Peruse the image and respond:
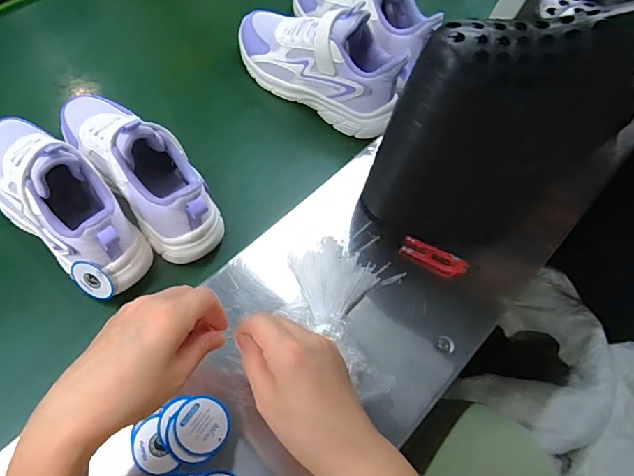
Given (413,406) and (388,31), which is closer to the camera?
(413,406)

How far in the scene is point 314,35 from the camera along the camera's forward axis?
0.552 metres

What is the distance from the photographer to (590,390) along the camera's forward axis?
0.947 meters

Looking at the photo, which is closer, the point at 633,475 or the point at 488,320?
the point at 488,320

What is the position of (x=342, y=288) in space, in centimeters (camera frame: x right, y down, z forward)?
(2.2, 5.0, 44.2)

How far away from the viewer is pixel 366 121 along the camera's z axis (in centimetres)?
57.6

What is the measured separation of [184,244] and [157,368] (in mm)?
210

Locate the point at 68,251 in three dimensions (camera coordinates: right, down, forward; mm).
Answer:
(-238, 13, 385)

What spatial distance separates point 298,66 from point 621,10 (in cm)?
32.7

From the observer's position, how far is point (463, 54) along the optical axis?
368mm

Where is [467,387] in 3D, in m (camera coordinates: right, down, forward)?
(0.295, 0.303, 0.940)

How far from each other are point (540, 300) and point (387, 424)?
31.63 inches

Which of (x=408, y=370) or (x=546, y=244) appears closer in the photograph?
(x=408, y=370)

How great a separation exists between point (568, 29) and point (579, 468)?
883mm

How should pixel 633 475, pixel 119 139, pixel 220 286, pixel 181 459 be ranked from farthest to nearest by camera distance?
pixel 633 475 → pixel 220 286 → pixel 119 139 → pixel 181 459

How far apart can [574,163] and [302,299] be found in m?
0.319

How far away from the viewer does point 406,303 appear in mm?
471

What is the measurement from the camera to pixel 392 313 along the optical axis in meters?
0.462

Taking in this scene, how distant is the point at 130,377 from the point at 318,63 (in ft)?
1.461

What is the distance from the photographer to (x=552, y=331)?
1.061 metres

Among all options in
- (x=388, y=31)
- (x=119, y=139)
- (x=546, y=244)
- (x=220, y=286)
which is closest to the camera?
(x=119, y=139)

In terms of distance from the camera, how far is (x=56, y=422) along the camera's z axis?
0.222 m

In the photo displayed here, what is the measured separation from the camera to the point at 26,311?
1.364 feet
